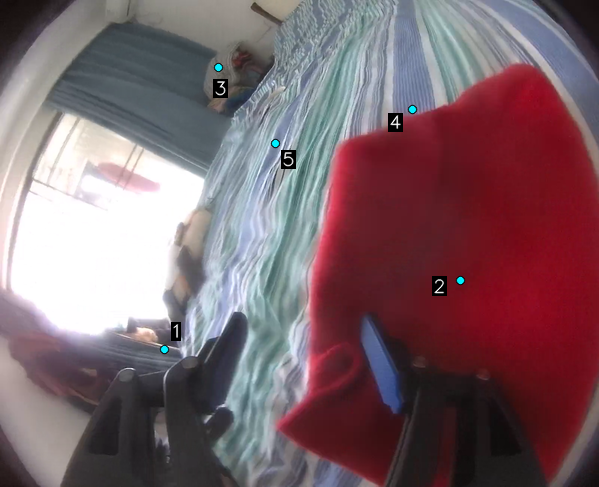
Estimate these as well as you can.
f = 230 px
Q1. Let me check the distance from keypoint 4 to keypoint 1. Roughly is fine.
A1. 216 centimetres

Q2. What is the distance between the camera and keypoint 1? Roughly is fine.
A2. 163 centimetres

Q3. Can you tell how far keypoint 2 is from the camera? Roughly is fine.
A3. 10 centimetres

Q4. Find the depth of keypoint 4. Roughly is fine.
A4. 17 centimetres

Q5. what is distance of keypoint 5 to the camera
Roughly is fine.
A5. 42 centimetres

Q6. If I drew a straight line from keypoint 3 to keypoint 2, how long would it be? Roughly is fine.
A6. 210 centimetres

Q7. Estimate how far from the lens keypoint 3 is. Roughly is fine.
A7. 130 centimetres

